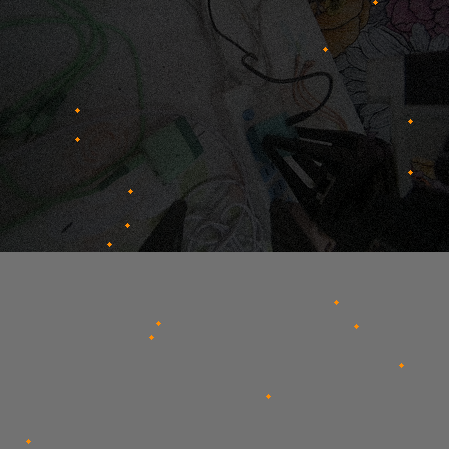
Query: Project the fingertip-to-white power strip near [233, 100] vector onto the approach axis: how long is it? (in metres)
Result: 0.144 m.
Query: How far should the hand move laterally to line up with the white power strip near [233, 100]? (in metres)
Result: Right 0.009 m.
